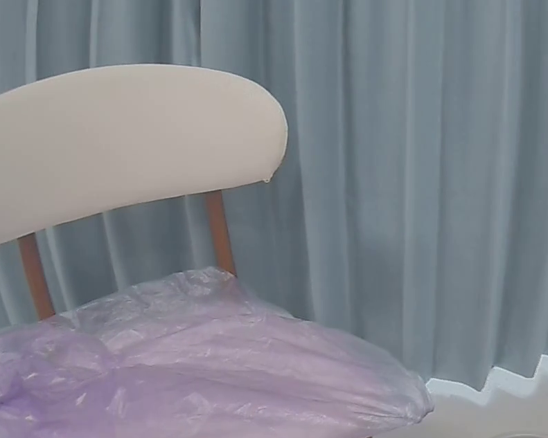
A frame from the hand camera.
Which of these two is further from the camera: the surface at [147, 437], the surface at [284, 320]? The surface at [284, 320]
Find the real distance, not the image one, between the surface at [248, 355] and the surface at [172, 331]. ~0.124 metres
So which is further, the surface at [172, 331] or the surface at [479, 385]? The surface at [479, 385]
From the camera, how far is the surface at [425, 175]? ~0.708 metres
